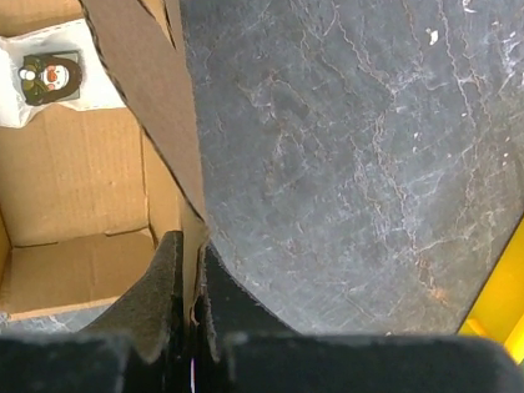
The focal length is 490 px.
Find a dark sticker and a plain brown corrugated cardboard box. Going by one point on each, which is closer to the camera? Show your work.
Dark sticker: pixel (50, 77), depth ≈ 23.5 cm
Plain brown corrugated cardboard box: pixel (66, 200), depth ≈ 28.9 cm
Comparison: 23.5 < 28.9
Closer to the camera: dark sticker
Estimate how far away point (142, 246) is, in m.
0.300
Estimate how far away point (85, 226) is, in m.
0.301
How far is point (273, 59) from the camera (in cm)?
27.0
